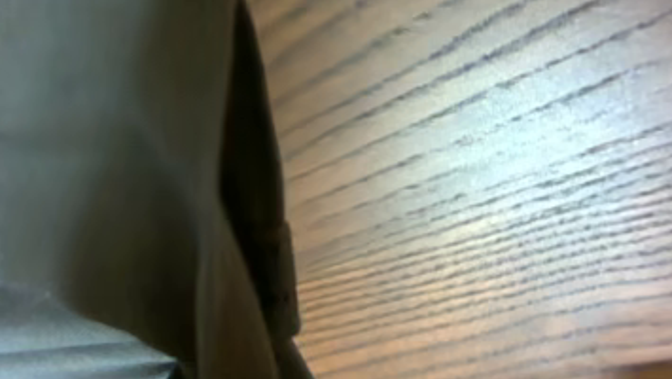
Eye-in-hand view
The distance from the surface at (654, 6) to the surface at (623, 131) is 1.3 inches.
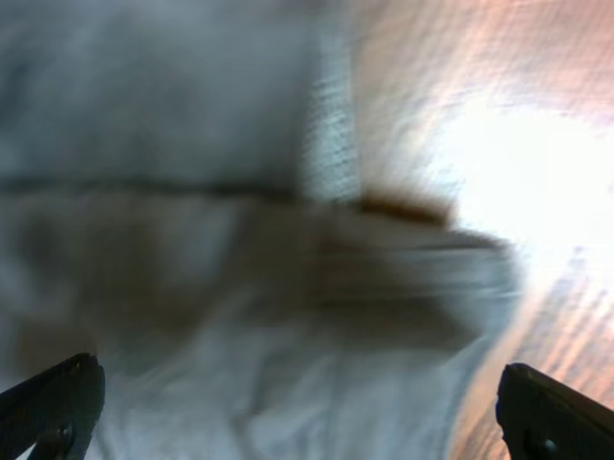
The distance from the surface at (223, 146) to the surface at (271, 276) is 1.5 inches.
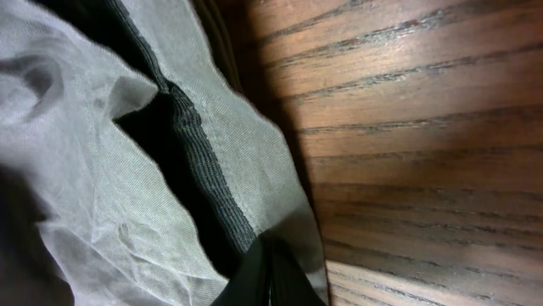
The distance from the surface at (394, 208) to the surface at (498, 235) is 0.9 inches.
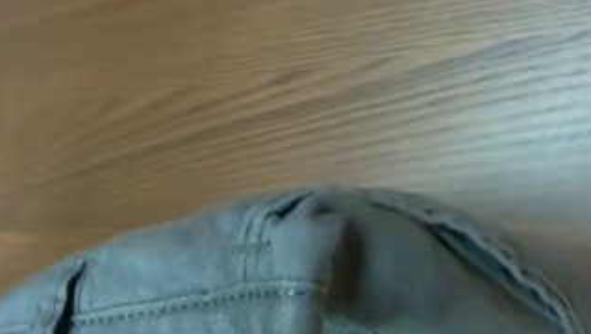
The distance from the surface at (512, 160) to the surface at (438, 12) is 4.5 inches.
